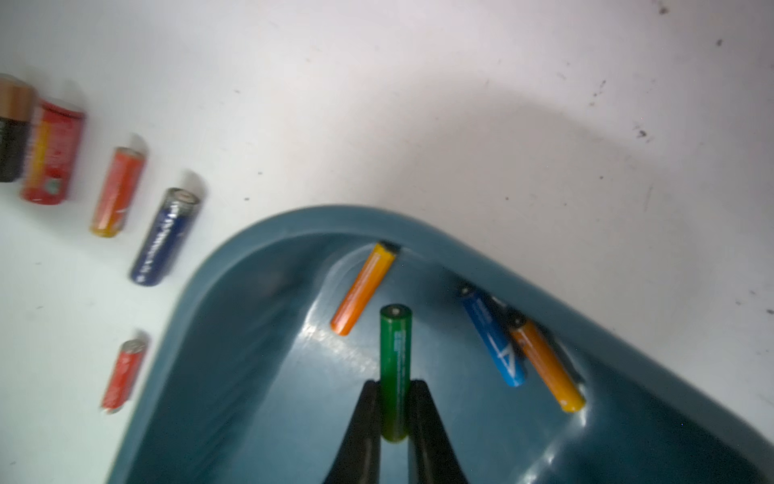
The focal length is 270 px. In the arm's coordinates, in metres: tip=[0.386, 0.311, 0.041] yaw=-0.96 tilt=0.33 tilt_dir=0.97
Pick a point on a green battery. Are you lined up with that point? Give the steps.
Green battery: at (395, 343)
Where the gripper would land: (388, 396)
Error right in the image ≈ 0.003 m
Error up in the image ≈ 0.024 m
Image right, in the arm's axes = (cos(yaw), sin(yaw)) = (cos(-0.96), sin(-0.96)) = (0.574, -0.819)
Image up, in the arm's axes = (-sin(yaw), cos(yaw)) = (0.819, 0.574)
Move = error right · image right + error up · image up = 0.003 · (0.574, -0.819) + 0.024 · (0.819, 0.574) = (0.021, 0.011) m
New position = tip + move = (0.386, 0.311) + (0.021, 0.011) = (0.407, 0.322) m
Distance to move = √(0.021² + 0.011²) = 0.024 m
Lined up (within 0.02 m)? 0.024 ≥ 0.02, so no
